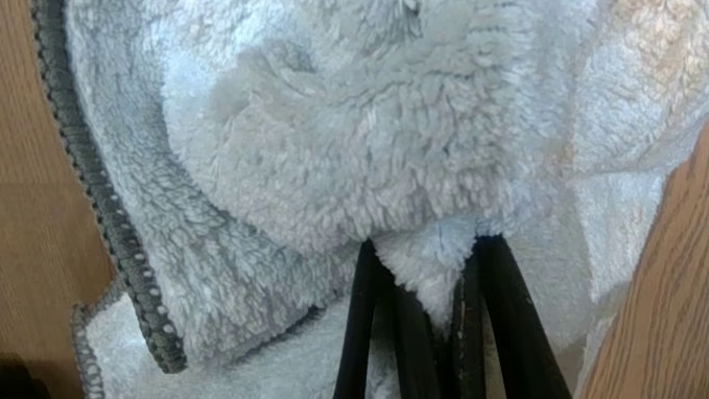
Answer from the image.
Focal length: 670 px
Q: Please tell me the depth of point <60, 320> as seen from the camera. (in centimeters)
A: Approximately 51.1 cm
Q: Give the depth of point <670, 274> relative to the camera. (in centimeters)
A: Approximately 45.5 cm
Q: Point <24, 108> is how far from the camera? (in centimeters)
A: Approximately 45.5 cm
Q: Depth estimate for point <670, 302>, please. (in centimeters)
A: Approximately 46.2 cm
Q: Estimate how far from the lens point <5, 138> is. (in centimeters)
A: Approximately 46.3 cm
